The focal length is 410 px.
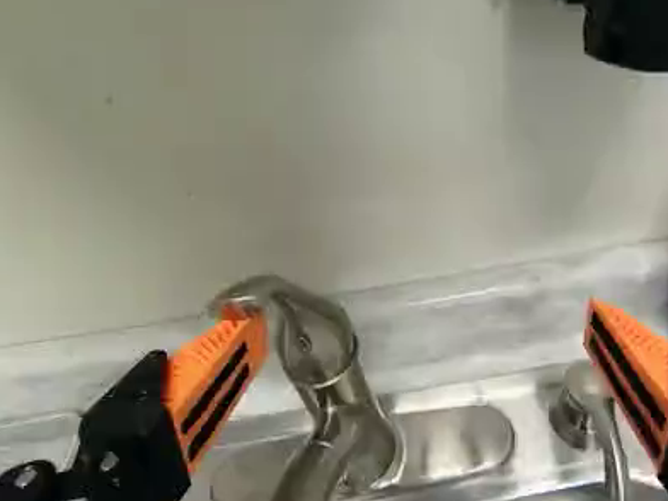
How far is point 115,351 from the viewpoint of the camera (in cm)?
41.6

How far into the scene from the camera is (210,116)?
0.28 m

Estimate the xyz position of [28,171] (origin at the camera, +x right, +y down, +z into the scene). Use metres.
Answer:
(-0.198, -0.054, 0.310)

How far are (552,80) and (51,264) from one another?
1.315 feet

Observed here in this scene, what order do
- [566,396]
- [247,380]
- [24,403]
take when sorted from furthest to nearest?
1. [24,403]
2. [566,396]
3. [247,380]

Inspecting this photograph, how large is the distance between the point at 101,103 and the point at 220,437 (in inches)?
12.07

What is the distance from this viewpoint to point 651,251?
1.091 feet

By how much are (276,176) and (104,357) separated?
24.1cm

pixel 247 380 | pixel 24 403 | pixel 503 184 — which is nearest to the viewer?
pixel 247 380

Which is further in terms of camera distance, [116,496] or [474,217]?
[474,217]

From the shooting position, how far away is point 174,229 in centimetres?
34.1

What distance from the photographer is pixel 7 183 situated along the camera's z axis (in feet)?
1.04

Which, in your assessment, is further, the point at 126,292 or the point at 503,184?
the point at 126,292

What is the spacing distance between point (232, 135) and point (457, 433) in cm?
30.5

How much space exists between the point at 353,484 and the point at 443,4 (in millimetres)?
357

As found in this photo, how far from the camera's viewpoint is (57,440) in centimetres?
45.9

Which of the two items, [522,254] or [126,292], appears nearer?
[522,254]

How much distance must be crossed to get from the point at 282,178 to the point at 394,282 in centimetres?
14.5

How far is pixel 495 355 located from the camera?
40.0 centimetres

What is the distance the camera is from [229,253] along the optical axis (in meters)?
0.36

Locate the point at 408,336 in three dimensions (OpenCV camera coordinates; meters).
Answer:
(0.072, 0.082, 0.392)

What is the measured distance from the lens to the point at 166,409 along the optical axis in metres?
0.13

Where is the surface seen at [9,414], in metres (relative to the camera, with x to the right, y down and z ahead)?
(-0.299, 0.153, 0.463)
